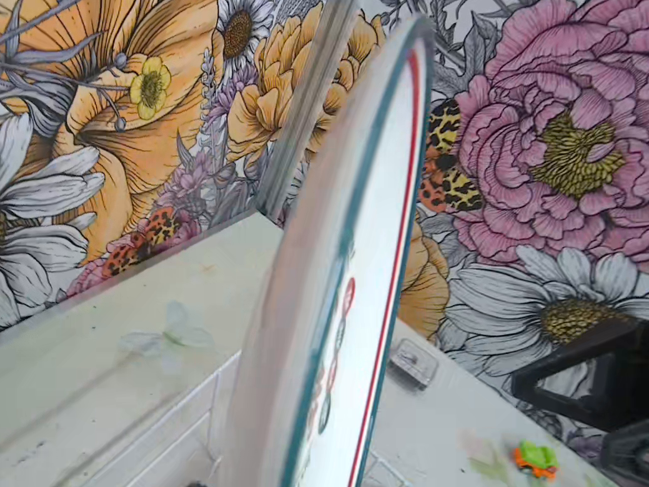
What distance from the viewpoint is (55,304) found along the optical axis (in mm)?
486

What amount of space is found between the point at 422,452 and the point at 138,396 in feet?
1.174

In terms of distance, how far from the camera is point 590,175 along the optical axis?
635 millimetres

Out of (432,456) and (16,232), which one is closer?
(16,232)

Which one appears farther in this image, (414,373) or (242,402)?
(414,373)

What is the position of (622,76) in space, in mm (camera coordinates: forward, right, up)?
(593, 325, 175)

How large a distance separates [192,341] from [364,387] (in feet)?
1.258

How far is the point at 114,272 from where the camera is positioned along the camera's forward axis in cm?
56.2

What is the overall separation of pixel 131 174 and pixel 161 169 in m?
0.050

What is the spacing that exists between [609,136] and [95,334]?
66.4 centimetres

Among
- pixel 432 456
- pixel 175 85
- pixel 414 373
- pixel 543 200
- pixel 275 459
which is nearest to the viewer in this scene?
pixel 275 459

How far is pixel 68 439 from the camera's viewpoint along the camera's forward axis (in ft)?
1.203

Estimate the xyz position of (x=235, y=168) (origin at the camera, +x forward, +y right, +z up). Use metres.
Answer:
(0.709, -0.155, 0.119)

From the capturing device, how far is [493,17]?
624 mm

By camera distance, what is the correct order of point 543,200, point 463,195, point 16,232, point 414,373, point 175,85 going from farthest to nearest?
point 463,195 → point 543,200 → point 414,373 → point 175,85 → point 16,232

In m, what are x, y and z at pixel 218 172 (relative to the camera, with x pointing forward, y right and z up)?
(0.666, -0.174, 0.107)

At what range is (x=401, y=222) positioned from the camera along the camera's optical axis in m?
0.176

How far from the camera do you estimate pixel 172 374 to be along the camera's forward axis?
1.557 ft

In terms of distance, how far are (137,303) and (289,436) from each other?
1.735 feet

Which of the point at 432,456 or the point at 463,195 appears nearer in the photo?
the point at 432,456

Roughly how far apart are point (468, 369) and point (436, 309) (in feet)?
0.362

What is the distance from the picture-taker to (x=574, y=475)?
64.5 cm

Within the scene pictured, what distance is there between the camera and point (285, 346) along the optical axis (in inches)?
2.67
